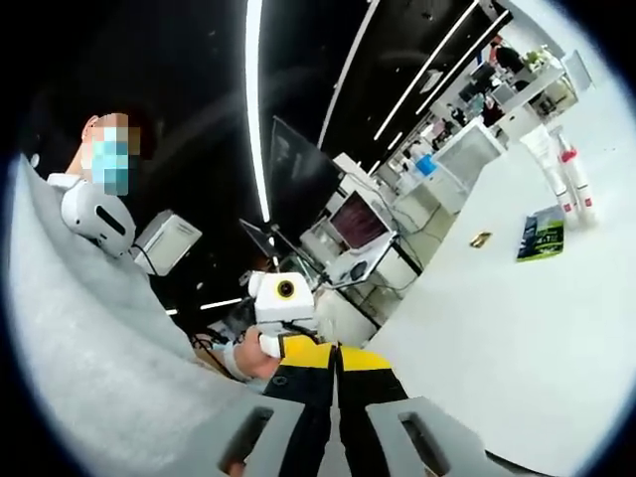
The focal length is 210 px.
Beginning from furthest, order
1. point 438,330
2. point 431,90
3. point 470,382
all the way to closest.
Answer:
1. point 431,90
2. point 438,330
3. point 470,382

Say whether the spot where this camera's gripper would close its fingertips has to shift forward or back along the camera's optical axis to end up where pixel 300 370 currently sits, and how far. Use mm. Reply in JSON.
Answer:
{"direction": "back", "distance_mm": 47}

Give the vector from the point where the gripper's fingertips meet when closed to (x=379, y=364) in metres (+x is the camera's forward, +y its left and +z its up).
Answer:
(-0.042, -0.011, 0.002)

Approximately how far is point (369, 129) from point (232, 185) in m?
3.769

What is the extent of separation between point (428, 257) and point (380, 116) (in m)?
3.943

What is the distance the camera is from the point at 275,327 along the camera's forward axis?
23.1 cm

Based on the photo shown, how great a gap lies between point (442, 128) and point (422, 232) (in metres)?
3.253

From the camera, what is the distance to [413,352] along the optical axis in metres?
0.379

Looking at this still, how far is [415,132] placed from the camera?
4903 millimetres

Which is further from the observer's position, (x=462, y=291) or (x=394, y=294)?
(x=394, y=294)

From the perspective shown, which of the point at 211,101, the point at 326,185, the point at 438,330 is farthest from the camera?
the point at 211,101

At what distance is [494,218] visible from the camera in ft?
1.583

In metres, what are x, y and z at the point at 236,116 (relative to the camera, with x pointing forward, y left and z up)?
(1.917, 1.112, 1.549)

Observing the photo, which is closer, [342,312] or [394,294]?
[342,312]

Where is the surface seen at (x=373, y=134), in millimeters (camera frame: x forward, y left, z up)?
(5055, -1145, 3126)

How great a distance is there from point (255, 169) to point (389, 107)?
3.749m

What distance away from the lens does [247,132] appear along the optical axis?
2.093 metres

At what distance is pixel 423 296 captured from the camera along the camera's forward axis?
53.4 cm

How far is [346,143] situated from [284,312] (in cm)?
521.3

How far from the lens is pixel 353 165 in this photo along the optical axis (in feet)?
15.759

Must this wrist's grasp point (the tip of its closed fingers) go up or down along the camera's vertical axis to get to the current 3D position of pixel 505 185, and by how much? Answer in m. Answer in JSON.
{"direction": "up", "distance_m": 0.283}

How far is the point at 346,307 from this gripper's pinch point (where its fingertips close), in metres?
1.804

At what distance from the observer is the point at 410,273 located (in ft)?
6.960

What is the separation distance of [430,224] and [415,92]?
155.03 inches

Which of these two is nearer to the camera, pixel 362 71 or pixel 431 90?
pixel 362 71

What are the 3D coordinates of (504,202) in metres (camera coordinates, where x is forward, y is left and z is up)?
(0.476, -0.536, 0.146)

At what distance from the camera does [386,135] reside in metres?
5.037
